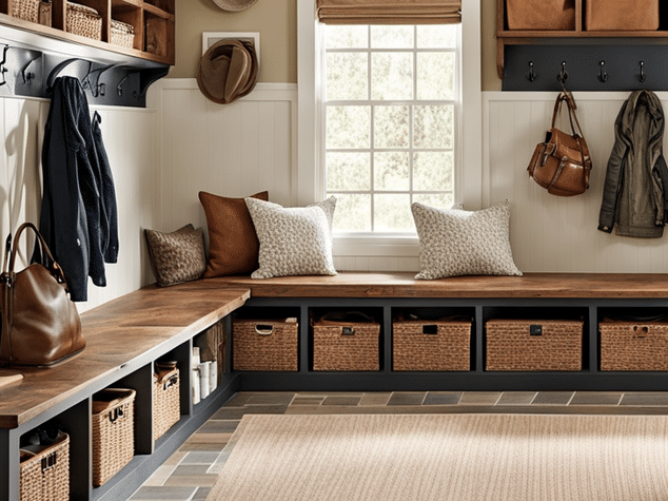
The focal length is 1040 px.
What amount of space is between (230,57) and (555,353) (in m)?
2.61

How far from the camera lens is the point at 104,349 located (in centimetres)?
408

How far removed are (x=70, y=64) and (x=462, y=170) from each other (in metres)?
2.47

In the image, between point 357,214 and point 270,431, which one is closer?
point 270,431

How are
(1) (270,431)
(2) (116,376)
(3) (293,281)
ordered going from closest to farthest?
(2) (116,376), (1) (270,431), (3) (293,281)

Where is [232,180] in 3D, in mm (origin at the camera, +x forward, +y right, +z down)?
(6421, -626, -430)

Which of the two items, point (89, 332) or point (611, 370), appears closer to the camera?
point (89, 332)

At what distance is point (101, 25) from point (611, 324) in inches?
123

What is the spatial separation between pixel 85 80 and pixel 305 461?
213cm

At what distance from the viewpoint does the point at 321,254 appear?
6020 mm

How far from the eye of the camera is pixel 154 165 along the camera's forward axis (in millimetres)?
6348

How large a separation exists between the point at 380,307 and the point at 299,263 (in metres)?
0.53

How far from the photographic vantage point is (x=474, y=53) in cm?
617

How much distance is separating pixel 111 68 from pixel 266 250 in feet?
4.42

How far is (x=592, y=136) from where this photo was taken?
6.19 m

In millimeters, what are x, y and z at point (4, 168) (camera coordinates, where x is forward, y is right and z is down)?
(4216, -1322, -331)

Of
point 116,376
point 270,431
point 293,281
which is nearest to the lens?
point 116,376

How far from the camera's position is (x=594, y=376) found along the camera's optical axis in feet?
18.7

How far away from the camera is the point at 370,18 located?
621 centimetres

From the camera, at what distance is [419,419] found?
5.14 m

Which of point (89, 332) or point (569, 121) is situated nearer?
point (89, 332)

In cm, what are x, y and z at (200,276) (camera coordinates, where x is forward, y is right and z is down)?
(615, -78, 15)

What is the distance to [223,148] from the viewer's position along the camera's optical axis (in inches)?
252
